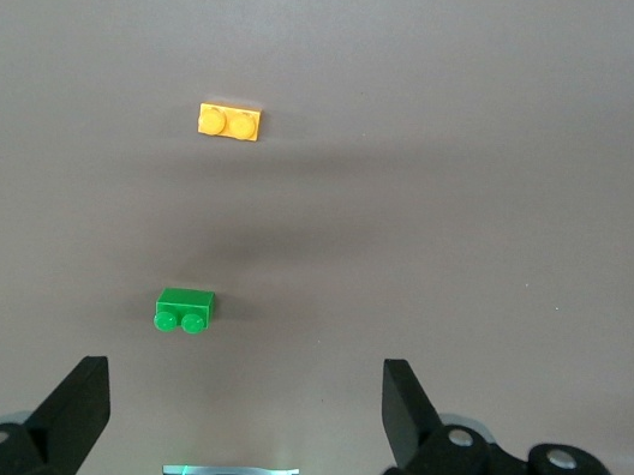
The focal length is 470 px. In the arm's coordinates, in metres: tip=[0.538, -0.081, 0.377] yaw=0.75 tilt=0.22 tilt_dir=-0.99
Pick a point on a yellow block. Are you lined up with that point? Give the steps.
Yellow block: pixel (238, 122)
Spot straight below the gripper: (280, 147)
Gap right in the picture ≈ -0.042 m
Gap up in the picture ≈ 0.034 m
Picture right, in the arm's axes = (cos(yaw), sin(yaw)) = (cos(0.75), sin(0.75)) = (0.732, 0.682)
Picture up, in the arm's axes = (-sin(yaw), cos(yaw)) = (-0.682, 0.732)
Move = gap right × picture right + gap up × picture up = -0.042 × (0.732, 0.682) + 0.034 × (-0.682, 0.732) = (-0.054, -0.004) m
Goal = tip + move = (0.538, -0.081) + (-0.054, -0.004) = (0.484, -0.085) m
Length of the move = √((-0.054)² + (-0.004)²) = 0.054 m
Lined up (within 0.02 m)? 0.054 ≥ 0.02, so no
